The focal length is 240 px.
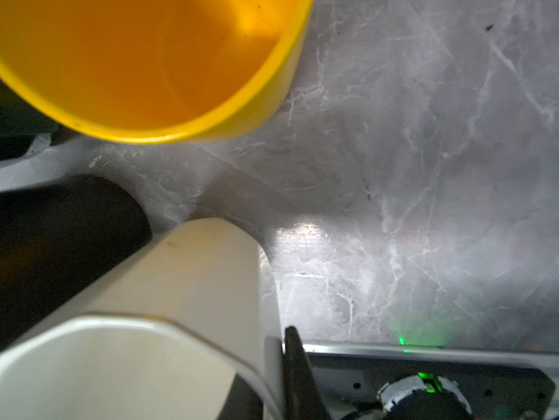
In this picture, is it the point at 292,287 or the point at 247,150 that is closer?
the point at 247,150

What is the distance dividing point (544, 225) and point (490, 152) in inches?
2.58

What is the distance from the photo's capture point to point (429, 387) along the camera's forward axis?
0.180m

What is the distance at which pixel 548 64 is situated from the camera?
13.7cm

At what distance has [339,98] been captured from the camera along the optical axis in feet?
0.462

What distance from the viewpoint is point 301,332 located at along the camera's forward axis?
0.189 metres

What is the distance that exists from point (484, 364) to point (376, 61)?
22.6cm

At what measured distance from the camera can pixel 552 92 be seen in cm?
14.2

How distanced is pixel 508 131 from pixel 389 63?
0.084 metres

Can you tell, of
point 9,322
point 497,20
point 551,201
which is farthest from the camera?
point 551,201

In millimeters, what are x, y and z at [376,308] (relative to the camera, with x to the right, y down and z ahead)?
(72, 68, 183)

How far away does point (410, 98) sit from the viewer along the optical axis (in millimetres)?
141

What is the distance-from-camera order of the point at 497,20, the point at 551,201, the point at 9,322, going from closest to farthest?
the point at 9,322
the point at 497,20
the point at 551,201

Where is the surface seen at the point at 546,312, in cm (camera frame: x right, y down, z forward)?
(19.8, 7.2, 18.5)

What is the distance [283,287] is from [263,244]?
35mm

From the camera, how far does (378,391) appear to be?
0.190 metres

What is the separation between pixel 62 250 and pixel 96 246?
0.017m

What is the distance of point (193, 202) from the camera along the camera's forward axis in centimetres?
15.8

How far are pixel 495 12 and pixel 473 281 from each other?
158 mm

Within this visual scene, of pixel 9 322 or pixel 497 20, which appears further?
pixel 497 20

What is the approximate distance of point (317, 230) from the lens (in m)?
0.165

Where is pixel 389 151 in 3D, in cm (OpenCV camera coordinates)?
(6.8, -3.4, 15.0)

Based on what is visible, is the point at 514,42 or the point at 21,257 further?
the point at 514,42
